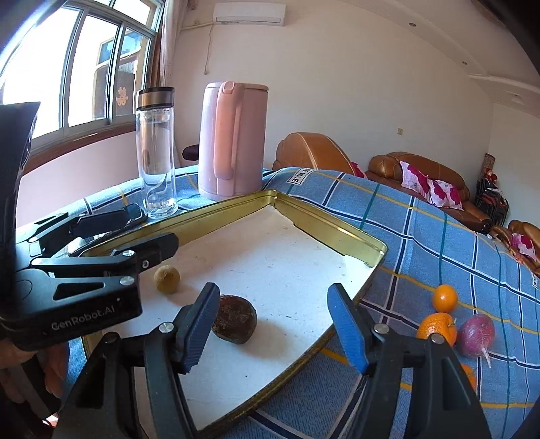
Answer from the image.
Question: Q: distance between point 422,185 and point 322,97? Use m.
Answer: approx. 1.52 m

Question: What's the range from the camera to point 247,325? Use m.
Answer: approx. 0.14 m

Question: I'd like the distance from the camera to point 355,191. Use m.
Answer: approx. 0.36 m

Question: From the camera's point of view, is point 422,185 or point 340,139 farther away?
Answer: point 340,139

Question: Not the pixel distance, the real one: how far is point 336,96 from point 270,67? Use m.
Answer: approx. 0.83 m

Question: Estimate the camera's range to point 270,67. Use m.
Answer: approx. 1.77 m

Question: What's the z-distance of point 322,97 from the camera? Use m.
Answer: approx. 1.97 m

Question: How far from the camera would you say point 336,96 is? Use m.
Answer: approx. 1.96 m

